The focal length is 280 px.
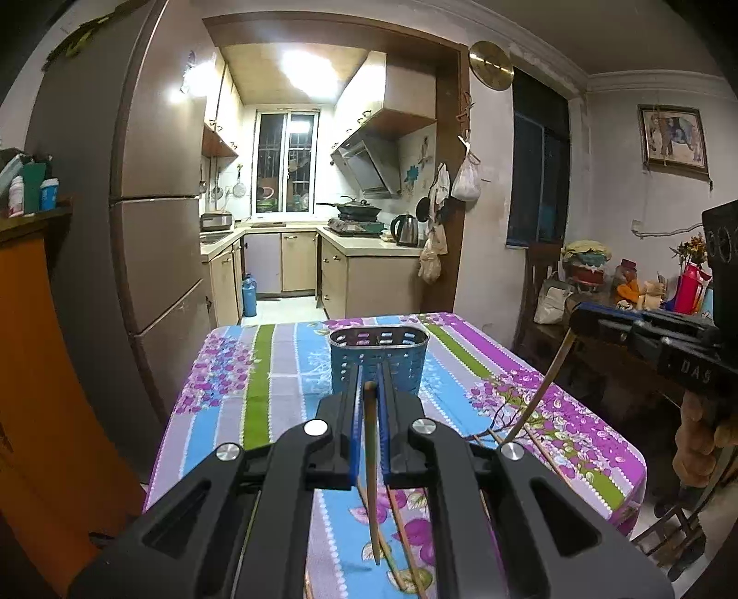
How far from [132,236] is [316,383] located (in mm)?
595

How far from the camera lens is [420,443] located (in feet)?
0.242

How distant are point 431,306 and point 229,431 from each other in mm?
1561

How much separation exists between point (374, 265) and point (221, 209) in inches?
90.90

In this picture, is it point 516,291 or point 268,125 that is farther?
point 268,125

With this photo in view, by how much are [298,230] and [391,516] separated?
9.562 feet

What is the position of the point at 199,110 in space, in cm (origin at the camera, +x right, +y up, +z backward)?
(-67.0, 76.4, -76.1)

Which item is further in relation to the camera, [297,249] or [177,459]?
[297,249]

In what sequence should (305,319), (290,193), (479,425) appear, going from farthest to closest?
(290,193)
(305,319)
(479,425)

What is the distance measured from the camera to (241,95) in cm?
220.2

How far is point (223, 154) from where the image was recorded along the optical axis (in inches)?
96.67

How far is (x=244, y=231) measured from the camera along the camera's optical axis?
2640mm

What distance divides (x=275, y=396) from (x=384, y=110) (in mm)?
1676

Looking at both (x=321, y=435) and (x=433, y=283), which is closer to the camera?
(x=321, y=435)

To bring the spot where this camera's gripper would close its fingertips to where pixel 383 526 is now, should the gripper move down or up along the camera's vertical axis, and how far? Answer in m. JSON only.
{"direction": "down", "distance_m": 0.227}

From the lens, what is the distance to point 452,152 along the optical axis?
54.75 inches

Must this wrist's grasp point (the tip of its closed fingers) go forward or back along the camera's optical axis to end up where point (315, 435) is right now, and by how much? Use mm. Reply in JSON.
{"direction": "back", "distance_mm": 55}

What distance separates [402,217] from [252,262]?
1798mm

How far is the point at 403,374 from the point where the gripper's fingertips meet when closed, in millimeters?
310

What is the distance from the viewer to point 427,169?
5.684ft

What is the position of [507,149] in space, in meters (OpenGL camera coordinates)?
(0.835, 0.955, -1.395)

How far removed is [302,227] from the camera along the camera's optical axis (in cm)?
290.6

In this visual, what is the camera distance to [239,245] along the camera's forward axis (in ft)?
7.911

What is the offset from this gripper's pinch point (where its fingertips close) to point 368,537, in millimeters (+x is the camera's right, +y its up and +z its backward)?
(-2, -231, -111)

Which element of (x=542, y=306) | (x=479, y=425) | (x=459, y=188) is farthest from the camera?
(x=542, y=306)

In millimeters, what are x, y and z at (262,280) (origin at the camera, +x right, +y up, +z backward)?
(-1181, 270, -2940)

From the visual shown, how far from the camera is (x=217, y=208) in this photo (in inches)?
111.94
